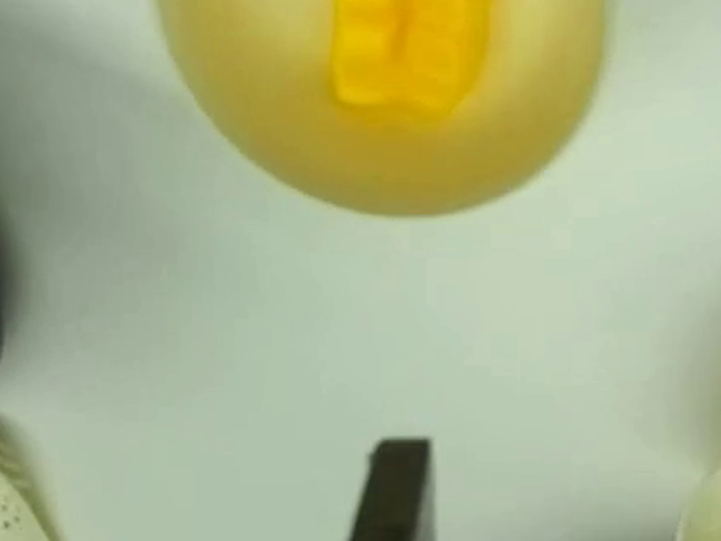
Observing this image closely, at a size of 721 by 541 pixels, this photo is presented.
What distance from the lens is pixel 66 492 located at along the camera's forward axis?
1.220ft

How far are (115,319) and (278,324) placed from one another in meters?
0.044

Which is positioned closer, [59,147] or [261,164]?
[261,164]

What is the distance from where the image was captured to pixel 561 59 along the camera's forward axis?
0.224 metres

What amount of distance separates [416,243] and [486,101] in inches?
2.15

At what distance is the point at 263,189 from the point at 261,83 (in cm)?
4.8

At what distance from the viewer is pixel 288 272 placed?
0.302 metres

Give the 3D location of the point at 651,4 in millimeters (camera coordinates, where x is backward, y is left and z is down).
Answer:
(-239, -57, -52)

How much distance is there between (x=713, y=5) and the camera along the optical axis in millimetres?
236

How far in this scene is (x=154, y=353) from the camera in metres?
0.330

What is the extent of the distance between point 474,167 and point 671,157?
4.8 cm

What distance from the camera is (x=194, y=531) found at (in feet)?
1.208

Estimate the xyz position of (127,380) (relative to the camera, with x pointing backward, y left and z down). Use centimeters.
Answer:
(-33.8, 6.1, 2.9)

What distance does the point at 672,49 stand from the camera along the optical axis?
0.797 feet

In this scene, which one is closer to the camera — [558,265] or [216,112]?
[216,112]

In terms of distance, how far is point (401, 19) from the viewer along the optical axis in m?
0.241

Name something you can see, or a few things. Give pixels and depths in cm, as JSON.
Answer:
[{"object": "larger pale yellow bowl", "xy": [229, 32], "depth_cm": 24.2}]

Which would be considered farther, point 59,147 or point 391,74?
point 59,147
